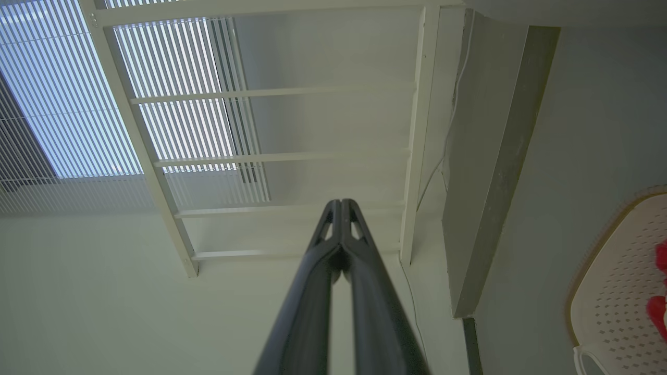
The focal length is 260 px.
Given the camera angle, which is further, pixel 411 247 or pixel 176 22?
pixel 411 247

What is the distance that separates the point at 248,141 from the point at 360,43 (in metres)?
0.502

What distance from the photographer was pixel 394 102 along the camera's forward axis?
2.960ft

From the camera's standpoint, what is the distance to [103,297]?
0.964 meters

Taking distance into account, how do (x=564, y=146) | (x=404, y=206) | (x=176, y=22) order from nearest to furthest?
(x=564, y=146) → (x=176, y=22) → (x=404, y=206)

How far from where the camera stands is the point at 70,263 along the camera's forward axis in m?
1.024

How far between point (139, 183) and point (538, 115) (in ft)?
4.580

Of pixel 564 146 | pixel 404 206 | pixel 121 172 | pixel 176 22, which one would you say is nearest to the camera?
pixel 564 146

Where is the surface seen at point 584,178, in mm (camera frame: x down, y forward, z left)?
(-16, 456, -467)

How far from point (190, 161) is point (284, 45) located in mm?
470

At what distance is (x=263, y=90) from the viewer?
66.9 cm

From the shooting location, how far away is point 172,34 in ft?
2.313

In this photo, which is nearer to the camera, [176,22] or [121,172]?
[176,22]

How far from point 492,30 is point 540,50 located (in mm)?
137

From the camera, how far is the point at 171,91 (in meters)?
0.779

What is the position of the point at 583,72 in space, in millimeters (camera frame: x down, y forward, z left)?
(-206, 436, -452)

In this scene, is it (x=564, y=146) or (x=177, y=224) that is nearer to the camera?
(x=564, y=146)

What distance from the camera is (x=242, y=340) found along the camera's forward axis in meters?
0.882

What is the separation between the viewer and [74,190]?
1.100 metres

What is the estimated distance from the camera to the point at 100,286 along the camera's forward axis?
3.217ft

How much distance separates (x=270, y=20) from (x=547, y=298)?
1.049m

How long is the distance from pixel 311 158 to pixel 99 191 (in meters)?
1.038

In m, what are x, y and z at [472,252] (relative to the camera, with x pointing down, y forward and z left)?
(0.196, 0.752, -0.414)
